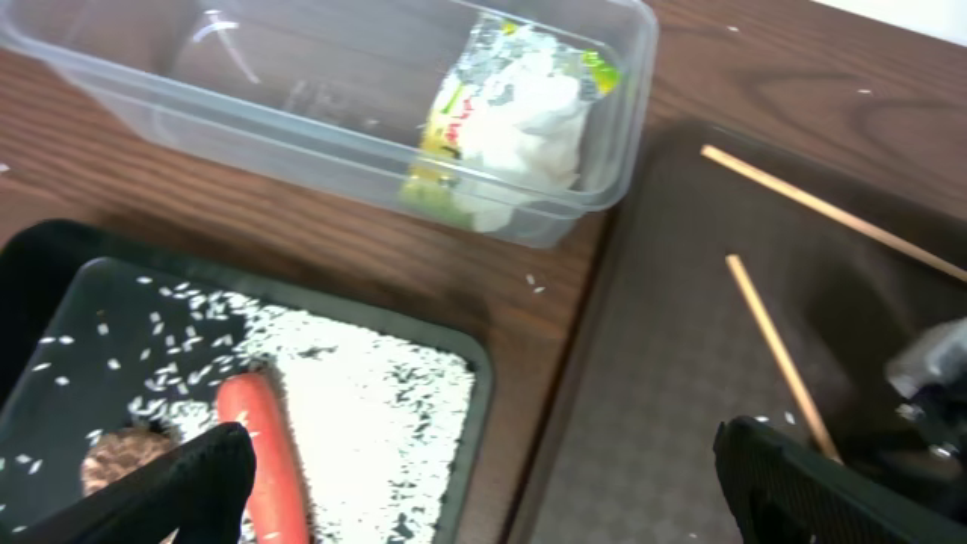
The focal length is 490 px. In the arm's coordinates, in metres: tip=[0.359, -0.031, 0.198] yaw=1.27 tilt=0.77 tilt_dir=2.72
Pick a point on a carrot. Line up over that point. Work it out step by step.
Carrot: pixel (247, 395)
Spot straight below the gripper: (444, 433)
Gap right in the image ≈ -0.105 m
Gap up in the image ≈ 0.018 m
Image right, in the arm's axes = (cos(yaw), sin(yaw)) = (cos(1.27), sin(1.27)) = (0.296, 0.955)
Image up, in the arm's axes = (-sin(yaw), cos(yaw)) = (-0.955, 0.296)
Move = gap right × image right + gap up × image up = -0.105 × (0.296, 0.955) + 0.018 × (-0.955, 0.296) = (-0.048, -0.095) m
Target = tip + move = (0.359, -0.031) + (-0.048, -0.095) = (0.311, -0.126) m
Distance to move = √((-0.048)² + (-0.095)²) = 0.106 m
Lined up before moving (within 0.02 m)? 0.106 ≥ 0.02, so no
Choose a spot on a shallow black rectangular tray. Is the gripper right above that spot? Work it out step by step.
Shallow black rectangular tray: pixel (71, 266)
Spot straight below the gripper: (444, 433)
Gap right in the image ≈ -0.224 m
Gap up in the image ≈ 0.091 m
Image right, in the arm's axes = (cos(yaw), sin(yaw)) = (cos(1.27), sin(1.27)) = (0.296, 0.955)
Image up, in the arm's axes = (-sin(yaw), cos(yaw)) = (-0.955, 0.296)
Move = gap right × image right + gap up × image up = -0.224 × (0.296, 0.955) + 0.091 × (-0.955, 0.296) = (-0.153, -0.187) m
Target = tip + move = (0.359, -0.031) + (-0.153, -0.187) = (0.206, -0.218) m
Distance to move = √((-0.153)² + (-0.187)²) = 0.242 m
Lined up (within 0.02 m)? 0.242 ≥ 0.02, so no
